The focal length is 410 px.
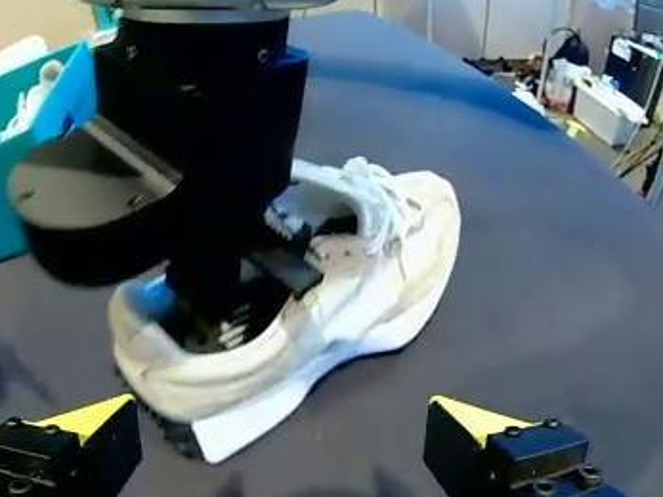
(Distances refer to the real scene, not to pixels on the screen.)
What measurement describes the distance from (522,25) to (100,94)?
9.631ft

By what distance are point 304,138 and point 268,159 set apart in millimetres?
348

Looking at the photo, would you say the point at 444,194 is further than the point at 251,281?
Yes

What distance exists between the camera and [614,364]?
264mm

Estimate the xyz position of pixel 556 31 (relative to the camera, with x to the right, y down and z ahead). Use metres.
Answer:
(1.572, -1.444, 2.139)

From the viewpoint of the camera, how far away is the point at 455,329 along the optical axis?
29.9 centimetres

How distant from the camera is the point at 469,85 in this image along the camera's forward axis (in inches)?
23.37

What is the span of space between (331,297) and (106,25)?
1757mm

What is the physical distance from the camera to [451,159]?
45.1 cm

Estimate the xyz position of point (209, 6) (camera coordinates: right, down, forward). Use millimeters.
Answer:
(-31, -65, 90)

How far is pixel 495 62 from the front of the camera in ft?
7.939

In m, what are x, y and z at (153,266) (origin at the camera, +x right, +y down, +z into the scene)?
(-0.062, 0.006, 0.131)

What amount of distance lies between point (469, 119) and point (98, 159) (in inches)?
19.59

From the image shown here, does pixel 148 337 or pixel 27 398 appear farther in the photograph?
pixel 27 398

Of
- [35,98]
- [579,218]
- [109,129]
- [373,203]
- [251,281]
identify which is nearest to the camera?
[109,129]

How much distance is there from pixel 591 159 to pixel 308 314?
468 millimetres

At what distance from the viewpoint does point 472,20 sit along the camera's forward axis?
2.154 metres

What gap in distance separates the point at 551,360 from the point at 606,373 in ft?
0.181

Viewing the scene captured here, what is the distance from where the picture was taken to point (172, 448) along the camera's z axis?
23.6 centimetres

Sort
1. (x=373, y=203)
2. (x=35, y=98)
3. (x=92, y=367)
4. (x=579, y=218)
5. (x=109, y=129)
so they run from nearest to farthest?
(x=109, y=129) < (x=373, y=203) < (x=92, y=367) < (x=579, y=218) < (x=35, y=98)

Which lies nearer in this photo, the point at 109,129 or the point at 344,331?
the point at 109,129

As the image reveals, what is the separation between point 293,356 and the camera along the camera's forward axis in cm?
20.9

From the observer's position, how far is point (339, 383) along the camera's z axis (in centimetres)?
27.2
